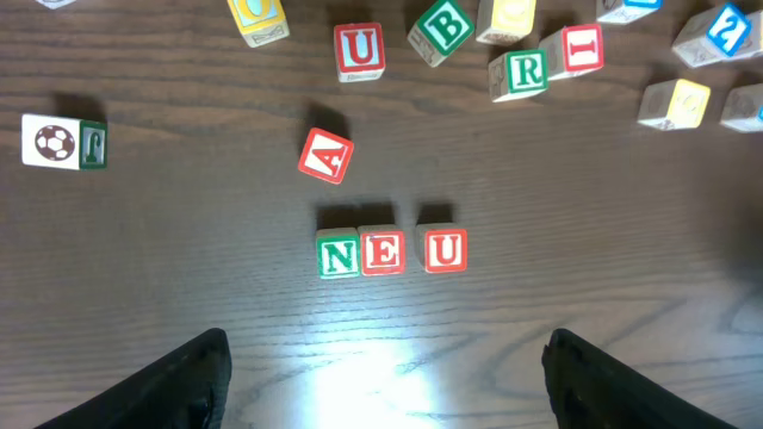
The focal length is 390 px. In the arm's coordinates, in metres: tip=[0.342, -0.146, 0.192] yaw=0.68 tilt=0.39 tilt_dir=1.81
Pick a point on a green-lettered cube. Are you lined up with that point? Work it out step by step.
Green-lettered cube: pixel (337, 242)
Where the gripper would land: (339, 238)
Offset right in the picture ≈ -0.001 m
Offset up in the picture ≈ -0.003 m
Picture right, in the arm's axes = (cos(yaw), sin(yaw)) = (cos(0.68), sin(0.68)) = (0.778, 0.629)
Picture up, in the arm's axes = (-sin(yaw), cos(yaw)) = (-0.629, 0.778)
Move = offset right × picture right + offset up × picture up = -0.001 × (0.778, 0.629) + (-0.003) × (-0.629, 0.778) = (0.001, -0.003) m
Goal = tip + move = (0.342, -0.146) + (0.001, -0.003) = (0.343, -0.149) m
Length of the move = √(0.001² + (-0.003)²) = 0.003 m
Lined up (within 0.02 m)? 0.003 < 0.02, so yes
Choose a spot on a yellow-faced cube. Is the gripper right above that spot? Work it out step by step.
Yellow-faced cube: pixel (253, 22)
Where the gripper would land: (339, 238)
Offset right in the picture ≈ -0.052 m
Offset up in the picture ≈ 0.136 m
Picture right, in the arm's axes = (cos(yaw), sin(yaw)) = (cos(0.68), sin(0.68)) = (0.778, 0.629)
Picture up, in the arm's axes = (-sin(yaw), cos(yaw)) = (-0.629, 0.778)
Move = offset right × picture right + offset up × picture up = -0.052 × (0.778, 0.629) + 0.136 × (-0.629, 0.778) = (-0.126, 0.073) m
Goal = tip + move = (0.342, -0.146) + (-0.126, 0.073) = (0.216, -0.073) m
Length of the move = √((-0.126)² + 0.073²) = 0.146 m
Lined up (within 0.02 m)? 0.146 ≥ 0.02, so no
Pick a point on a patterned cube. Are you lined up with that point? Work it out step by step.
Patterned cube: pixel (674, 103)
Where the gripper would land: (339, 238)
Offset right in the picture ≈ 0.248 m
Offset up in the picture ≈ 0.098 m
Picture right, in the arm's axes = (cos(yaw), sin(yaw)) = (cos(0.68), sin(0.68)) = (0.778, 0.629)
Picture up, in the arm's axes = (-sin(yaw), cos(yaw)) = (-0.629, 0.778)
Move = offset right × picture right + offset up × picture up = 0.248 × (0.778, 0.629) + 0.098 × (-0.629, 0.778) = (0.131, 0.232) m
Goal = tip + move = (0.342, -0.146) + (0.131, 0.232) = (0.473, 0.086) m
Length of the move = √(0.131² + 0.232²) = 0.266 m
Lined up (within 0.02 m)? 0.266 ≥ 0.02, so no
